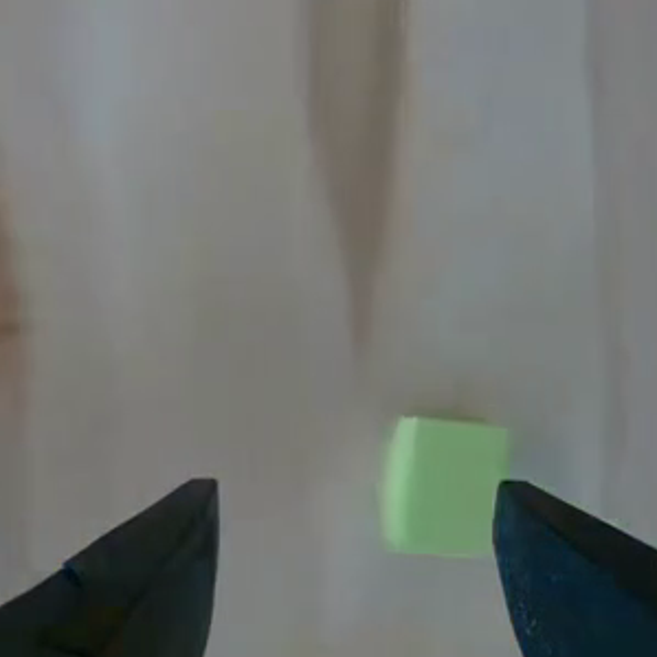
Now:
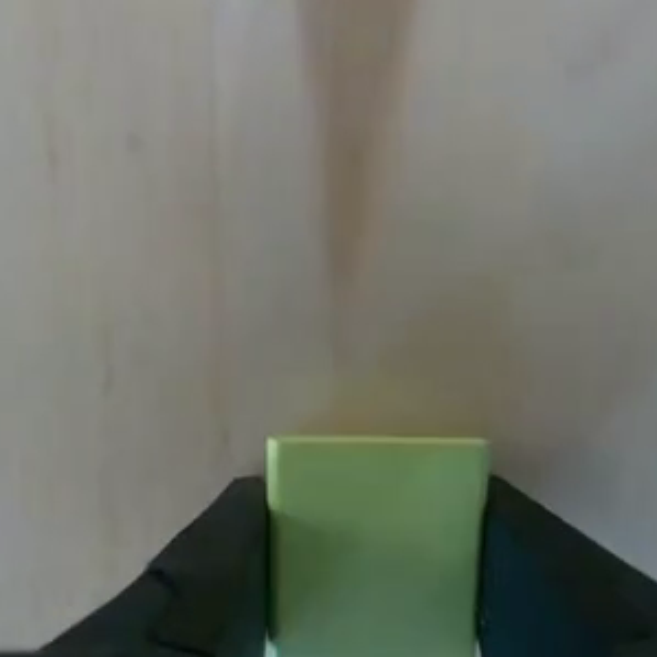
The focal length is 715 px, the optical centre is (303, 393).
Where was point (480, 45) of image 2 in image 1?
[414, 234]
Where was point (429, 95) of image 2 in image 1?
[392, 258]
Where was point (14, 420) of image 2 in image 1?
[187, 434]
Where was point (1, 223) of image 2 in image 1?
[182, 330]
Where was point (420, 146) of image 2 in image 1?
[390, 281]
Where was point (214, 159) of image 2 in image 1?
[290, 293]
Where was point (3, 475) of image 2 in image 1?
[180, 466]
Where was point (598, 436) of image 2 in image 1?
[492, 421]
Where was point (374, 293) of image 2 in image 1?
[373, 354]
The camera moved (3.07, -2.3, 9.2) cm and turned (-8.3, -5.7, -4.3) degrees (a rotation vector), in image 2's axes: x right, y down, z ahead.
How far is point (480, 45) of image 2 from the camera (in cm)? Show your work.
Same point in image 1: (414, 234)
Lens distortion: small
With the camera's turn undone = (414, 234) rotated by (8.3, 5.7, 4.3) degrees = (512, 128)
Parallax in y = 128 - 45 = 83 px
Pixels from centre = 128 - 393 = -265 px
Depth = (focal length * move down - pixels from centre * move ahead) / parallax = (715 * (-2.3) - (-265) * 9.2) / 83 = (-1644.5 - (-2438)) / 83 = 793.5 / 83 = 9.6 cm
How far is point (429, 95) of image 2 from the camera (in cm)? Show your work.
Same point in image 1: (392, 258)
Lens distortion: small
With the camera's turn undone = (392, 258) rotated by (8.3, 5.7, 4.3) degrees = (485, 154)
Parallax in y = 154 - 95 = 59 px
Pixels from centre = 154 - 393 = -239 px
Depth = (focal length * move down - pixels from centre * move ahead) / parallax = (715 * (-2.3) - (-239) * 9.2) / 59 = (-1644.5 - (-2198.8)) / 59 = 554.3 / 59 = 9.4 cm
